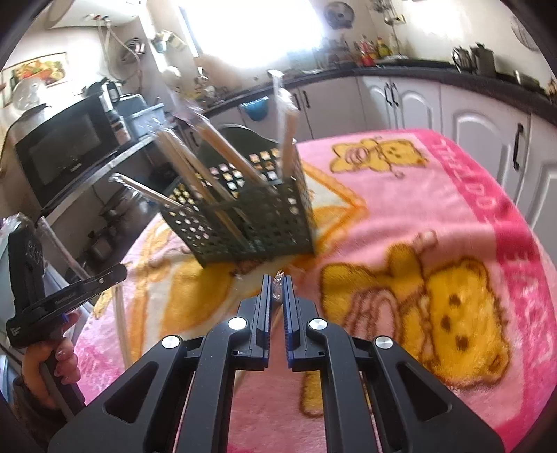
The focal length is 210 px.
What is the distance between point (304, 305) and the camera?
0.096 metres

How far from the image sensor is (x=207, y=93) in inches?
54.04

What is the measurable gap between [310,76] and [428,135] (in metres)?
1.086

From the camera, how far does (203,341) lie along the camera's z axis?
0.071m

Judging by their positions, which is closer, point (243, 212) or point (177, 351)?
point (177, 351)

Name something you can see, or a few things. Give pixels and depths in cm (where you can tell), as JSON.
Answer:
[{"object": "basket", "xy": [244, 208], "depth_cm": 22.2}, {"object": "microwave", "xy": [66, 146]}, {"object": "blanket", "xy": [418, 208], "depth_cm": 24.8}]

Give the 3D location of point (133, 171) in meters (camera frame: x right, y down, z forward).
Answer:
(-1.004, -0.403, 1.217)

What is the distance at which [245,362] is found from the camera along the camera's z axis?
2.64 inches

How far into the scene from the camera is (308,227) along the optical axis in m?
0.229

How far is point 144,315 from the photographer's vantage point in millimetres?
263

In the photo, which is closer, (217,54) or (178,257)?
(178,257)

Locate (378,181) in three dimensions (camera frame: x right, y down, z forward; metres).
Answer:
(0.172, -0.080, 0.325)

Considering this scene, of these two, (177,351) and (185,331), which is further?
(185,331)

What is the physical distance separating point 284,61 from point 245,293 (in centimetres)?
192.9

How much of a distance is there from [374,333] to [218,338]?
0.150m

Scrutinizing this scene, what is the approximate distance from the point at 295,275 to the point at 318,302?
4.6cm

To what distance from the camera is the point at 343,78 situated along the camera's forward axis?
1095 mm

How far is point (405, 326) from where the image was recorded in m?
0.153
